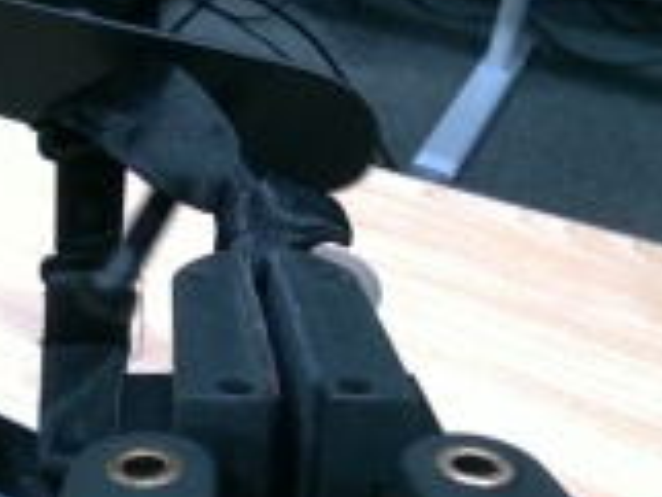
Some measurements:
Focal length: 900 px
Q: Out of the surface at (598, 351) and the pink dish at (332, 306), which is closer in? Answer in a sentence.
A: This image doesn't seem to have a pink dish in it.
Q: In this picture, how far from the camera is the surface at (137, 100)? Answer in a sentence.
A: The depth is 5.0 inches.
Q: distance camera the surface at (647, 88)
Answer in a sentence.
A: I'd say 65.6 inches.
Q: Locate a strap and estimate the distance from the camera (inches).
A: (191, 141), 4.9 inches
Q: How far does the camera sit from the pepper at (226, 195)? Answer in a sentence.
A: I can't find the pepper in this picture.
